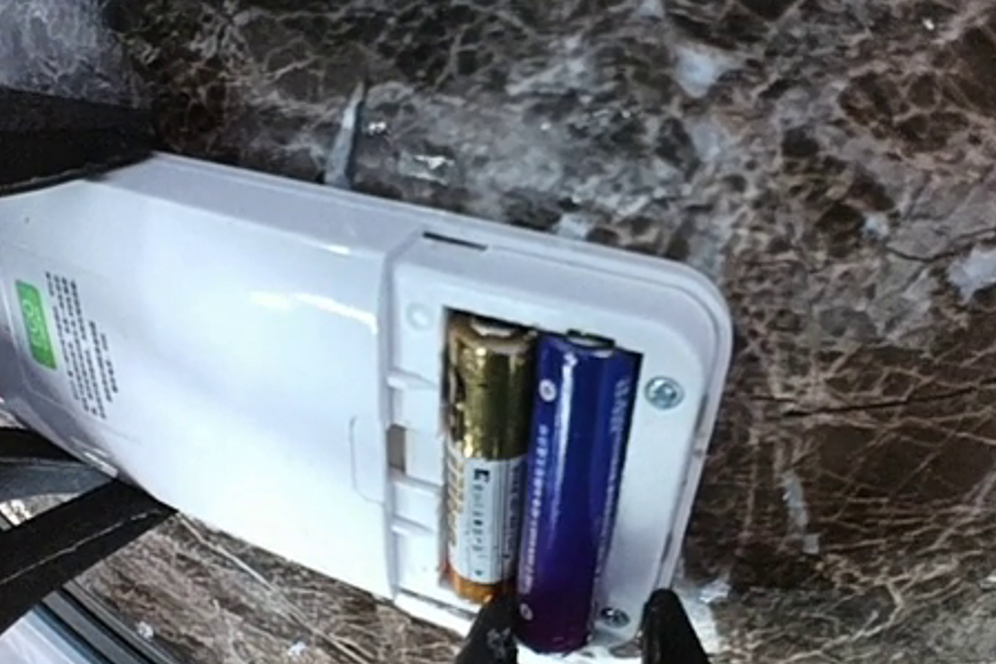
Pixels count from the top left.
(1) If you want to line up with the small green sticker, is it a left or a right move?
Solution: Left
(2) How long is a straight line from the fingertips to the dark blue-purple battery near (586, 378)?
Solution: 4.2cm
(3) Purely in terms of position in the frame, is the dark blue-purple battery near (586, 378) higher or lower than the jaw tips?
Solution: Higher
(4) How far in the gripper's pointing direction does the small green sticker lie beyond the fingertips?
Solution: 2.3cm
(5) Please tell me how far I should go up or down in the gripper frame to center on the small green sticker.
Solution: Up 3.2cm
